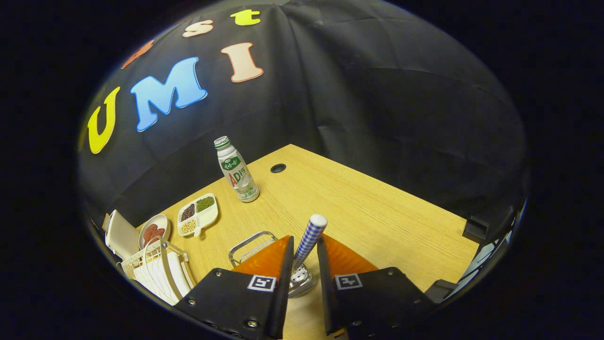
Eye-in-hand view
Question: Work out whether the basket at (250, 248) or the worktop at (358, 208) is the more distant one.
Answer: I'd go with the worktop.

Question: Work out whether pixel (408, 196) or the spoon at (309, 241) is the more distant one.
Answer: I'd go with pixel (408, 196).

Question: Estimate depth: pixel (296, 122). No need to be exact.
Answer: Somewhere near 80 cm.

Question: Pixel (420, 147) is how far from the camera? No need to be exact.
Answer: About 50 cm.

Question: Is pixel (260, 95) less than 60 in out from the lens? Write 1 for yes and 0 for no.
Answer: 1

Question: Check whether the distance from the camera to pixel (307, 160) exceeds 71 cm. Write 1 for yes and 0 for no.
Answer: 0

